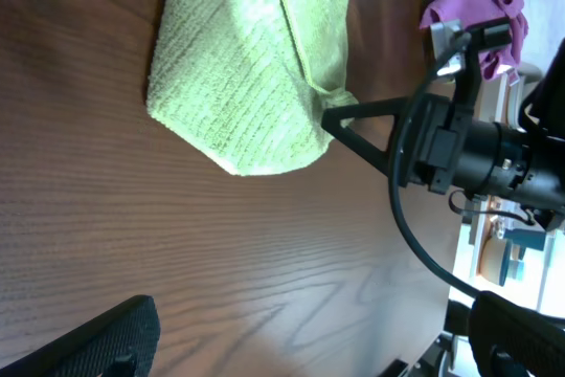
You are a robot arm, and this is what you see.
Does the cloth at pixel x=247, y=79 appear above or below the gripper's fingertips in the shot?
above
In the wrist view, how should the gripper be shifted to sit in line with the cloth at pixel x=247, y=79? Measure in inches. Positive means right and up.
[-1.5, 1.6]
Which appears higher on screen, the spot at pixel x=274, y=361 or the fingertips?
the fingertips
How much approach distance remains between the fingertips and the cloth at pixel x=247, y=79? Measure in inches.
6.1
